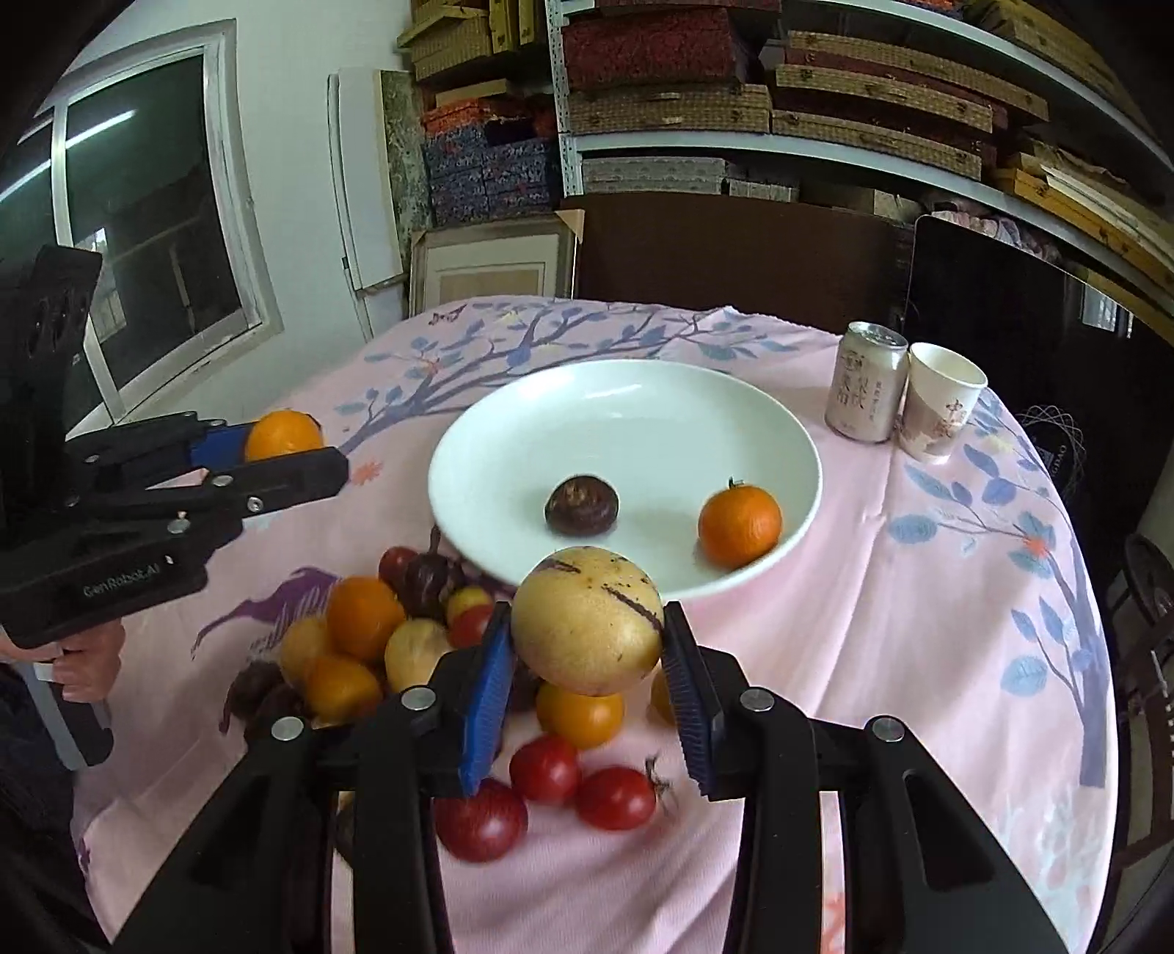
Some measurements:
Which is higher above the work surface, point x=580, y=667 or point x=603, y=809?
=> point x=580, y=667
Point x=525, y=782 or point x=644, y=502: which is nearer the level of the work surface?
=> point x=644, y=502
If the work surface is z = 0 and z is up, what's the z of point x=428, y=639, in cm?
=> ~3.5 cm
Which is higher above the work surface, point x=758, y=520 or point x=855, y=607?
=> point x=758, y=520
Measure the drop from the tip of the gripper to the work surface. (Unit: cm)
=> ~8.7 cm
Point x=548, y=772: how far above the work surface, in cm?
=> ~3.4 cm
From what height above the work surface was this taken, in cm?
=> ~20.0 cm
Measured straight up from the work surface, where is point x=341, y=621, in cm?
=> ~3.6 cm
